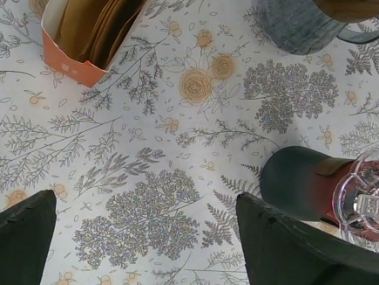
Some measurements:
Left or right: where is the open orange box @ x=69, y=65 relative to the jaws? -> Left, as far as I can tell.
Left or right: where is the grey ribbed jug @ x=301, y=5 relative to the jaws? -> Right, as far as I can tell.
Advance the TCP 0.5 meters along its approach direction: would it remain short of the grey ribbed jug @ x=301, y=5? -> No.
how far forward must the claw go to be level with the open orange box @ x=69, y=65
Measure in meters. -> Something like 0.180 meters.
